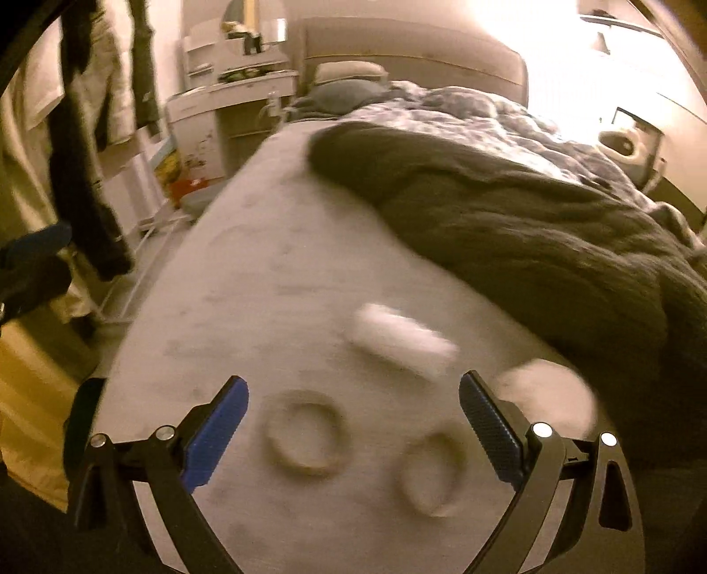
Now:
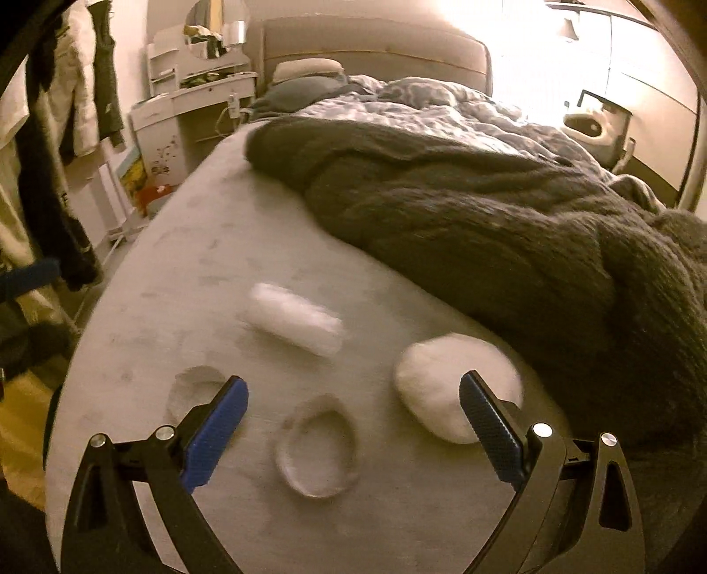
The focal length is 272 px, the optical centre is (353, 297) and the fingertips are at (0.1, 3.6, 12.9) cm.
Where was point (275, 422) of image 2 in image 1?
[389, 446]
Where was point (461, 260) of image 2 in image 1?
[549, 292]
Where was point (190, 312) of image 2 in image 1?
[270, 324]
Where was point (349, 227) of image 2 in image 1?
[437, 246]
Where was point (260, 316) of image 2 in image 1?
[368, 337]
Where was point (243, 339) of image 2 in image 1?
[342, 359]
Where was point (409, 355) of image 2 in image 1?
[514, 380]
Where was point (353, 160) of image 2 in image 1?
[434, 178]
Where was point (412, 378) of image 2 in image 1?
[521, 402]
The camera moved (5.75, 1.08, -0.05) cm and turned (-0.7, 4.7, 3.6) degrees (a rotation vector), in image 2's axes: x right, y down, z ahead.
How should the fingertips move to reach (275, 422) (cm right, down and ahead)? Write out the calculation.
Match in image 1: (389, 446)
Lens distortion: too large to triangulate
Estimated depth ≈ 14.2 cm
Right of the camera ≈ -4.6 cm
Down from the camera ≈ 7.3 cm
Offset = (right, down, depth) - fingertips = (-4.6, 7.3, 14.2) - (0.1, 3.6, 12.9) = (-4.7, 3.7, 1.3) cm
Would closing now pinch that exact spot? no
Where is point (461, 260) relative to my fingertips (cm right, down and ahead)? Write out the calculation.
Match in image 1: (549, 292)
Lens distortion: too large to triangulate
Estimated depth ≈ 17.6 cm
Right of the camera ≈ 7.4 cm
Down from the camera ≈ -2.5 cm
Offset = (right, down, depth) - fingertips = (7.4, -2.5, 17.6) - (0.1, 3.6, 12.9) = (7.3, -6.1, 4.7) cm
Would closing now pinch that exact spot? no
